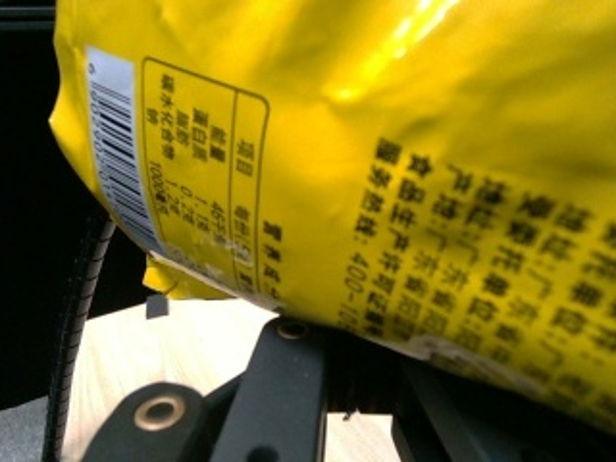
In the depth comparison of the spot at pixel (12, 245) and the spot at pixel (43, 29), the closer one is the spot at pixel (43, 29).
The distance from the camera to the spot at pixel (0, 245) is 28 inches.
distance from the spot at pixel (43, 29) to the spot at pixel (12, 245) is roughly 15 inches
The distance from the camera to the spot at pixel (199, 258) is 3 inches.
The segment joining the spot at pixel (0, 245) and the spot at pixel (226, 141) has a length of 33 inches.
